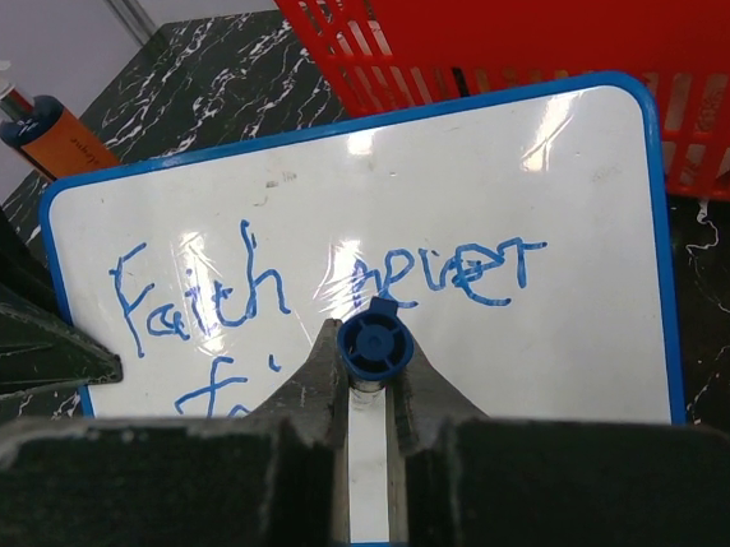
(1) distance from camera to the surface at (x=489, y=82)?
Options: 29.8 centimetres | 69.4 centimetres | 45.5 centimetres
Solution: 29.8 centimetres
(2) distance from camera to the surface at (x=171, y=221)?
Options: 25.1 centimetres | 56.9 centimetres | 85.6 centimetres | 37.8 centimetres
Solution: 25.1 centimetres
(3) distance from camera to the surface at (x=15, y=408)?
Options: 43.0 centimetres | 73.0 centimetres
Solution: 43.0 centimetres
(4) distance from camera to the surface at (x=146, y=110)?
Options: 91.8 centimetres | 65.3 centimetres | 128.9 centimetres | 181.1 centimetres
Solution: 65.3 centimetres
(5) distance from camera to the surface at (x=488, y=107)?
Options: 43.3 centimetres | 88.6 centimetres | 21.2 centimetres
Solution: 21.2 centimetres
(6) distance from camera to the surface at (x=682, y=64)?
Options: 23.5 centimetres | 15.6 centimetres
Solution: 23.5 centimetres
